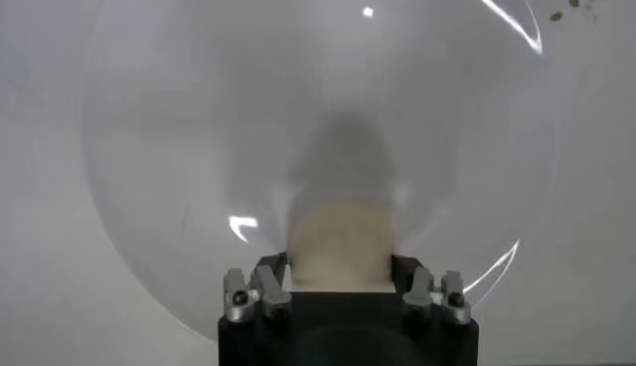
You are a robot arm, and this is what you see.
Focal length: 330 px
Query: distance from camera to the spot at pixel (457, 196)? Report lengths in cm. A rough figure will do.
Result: Estimated at 25 cm.
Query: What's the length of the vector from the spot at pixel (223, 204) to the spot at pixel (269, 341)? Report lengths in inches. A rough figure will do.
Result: I'd say 5 in.
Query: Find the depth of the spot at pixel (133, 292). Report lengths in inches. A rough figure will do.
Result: Depth: 9 in.
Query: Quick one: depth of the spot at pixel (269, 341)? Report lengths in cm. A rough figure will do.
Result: It's about 13 cm away.
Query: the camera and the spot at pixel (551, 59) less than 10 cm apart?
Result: No.
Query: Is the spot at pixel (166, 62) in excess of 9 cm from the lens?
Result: Yes.
